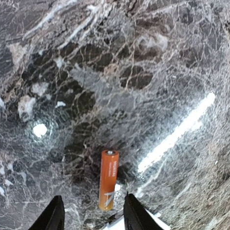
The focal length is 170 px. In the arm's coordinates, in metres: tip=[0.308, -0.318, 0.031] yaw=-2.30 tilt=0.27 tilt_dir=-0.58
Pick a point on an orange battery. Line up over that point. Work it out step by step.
Orange battery: pixel (108, 179)
Going straight down, the gripper lands at: (95, 188)
Offset right in the picture ≈ 0.010 m
Offset up in the picture ≈ 0.011 m
Picture right, in the arm's axes = (cos(yaw), sin(yaw)) = (cos(-2.30), sin(-2.30)) = (-0.666, -0.746)
Picture up, in the arm's axes = (-sin(yaw), cos(yaw)) = (0.746, -0.666)
Move = offset right × picture right + offset up × picture up = 0.010 × (-0.666, -0.746) + 0.011 × (0.746, -0.666) = (0.002, -0.015) m
Goal = tip + move = (0.308, -0.318) + (0.002, -0.015) = (0.310, -0.333) m
Length of the move = √(0.002² + (-0.015)²) = 0.015 m
Lined up before the move (within 0.02 m)? 0.015 < 0.02, so yes
